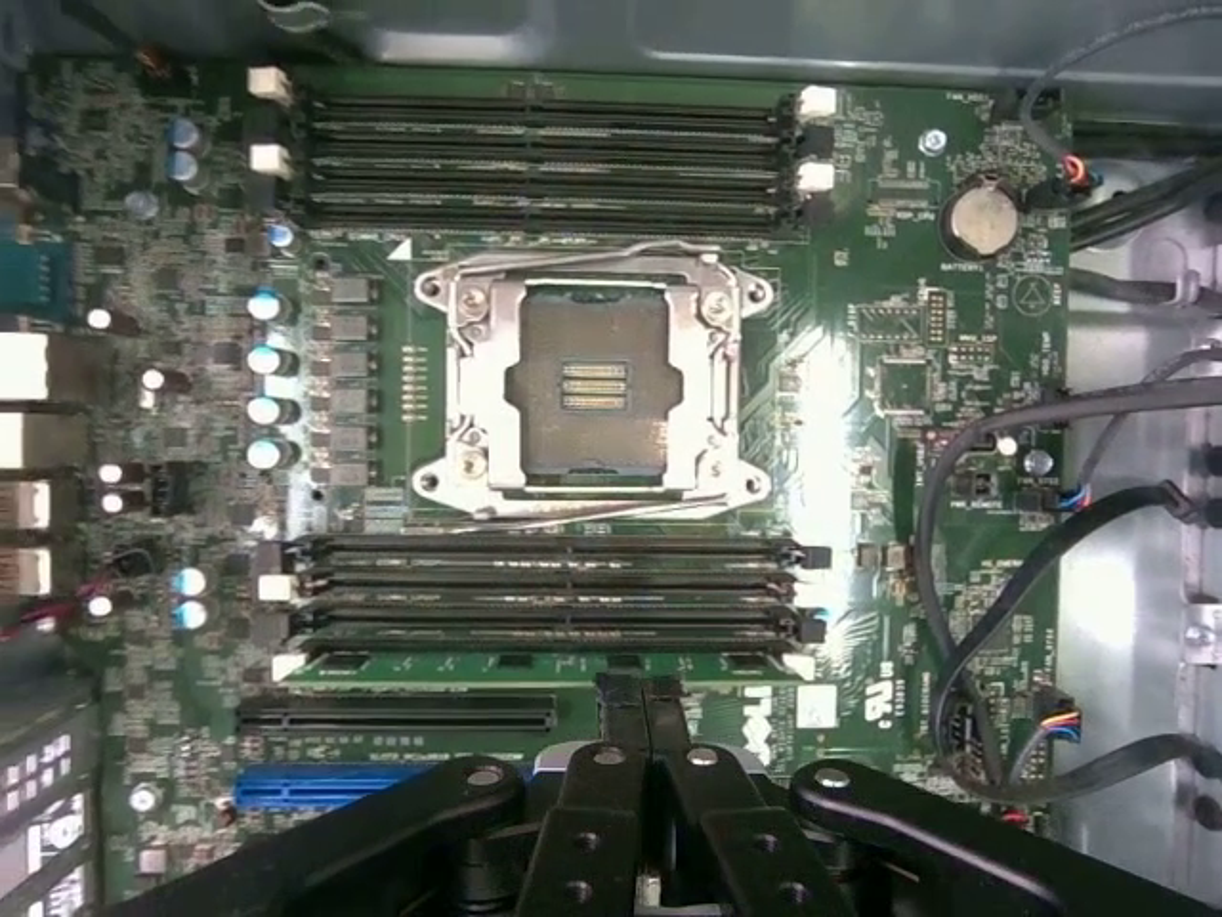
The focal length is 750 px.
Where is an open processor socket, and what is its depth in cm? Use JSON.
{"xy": [592, 383], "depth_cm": 21.9}
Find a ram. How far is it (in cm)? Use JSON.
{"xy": [537, 667], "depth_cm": 20.2}
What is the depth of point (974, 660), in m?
0.229
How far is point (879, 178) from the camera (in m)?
0.224
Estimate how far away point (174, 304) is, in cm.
21.6
